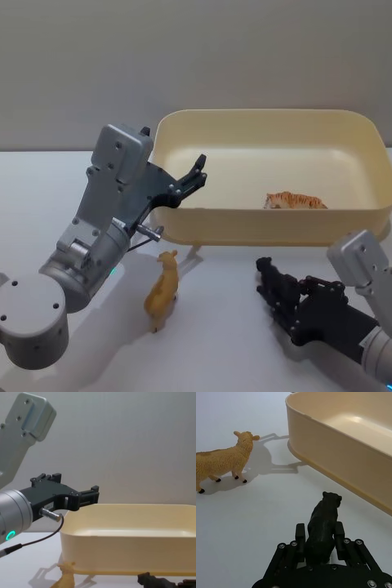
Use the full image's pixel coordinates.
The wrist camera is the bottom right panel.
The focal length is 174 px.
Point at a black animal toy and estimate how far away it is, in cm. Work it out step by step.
Pixel: (323, 524)
Endpoints: (307, 527), (334, 530)
Size in pixels = √((334 − 307)² + (530 − 527)²) = 27 px
Actual size ≈ 2.5 cm
Depth = focal length × actual size ÷ size in pixels = 174 × 2.5 ÷ 27 = 16.1 cm
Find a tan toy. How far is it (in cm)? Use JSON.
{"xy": [216, 463], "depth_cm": 20.1}
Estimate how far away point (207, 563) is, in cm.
16.8
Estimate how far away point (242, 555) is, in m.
0.177
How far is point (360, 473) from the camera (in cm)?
22.6
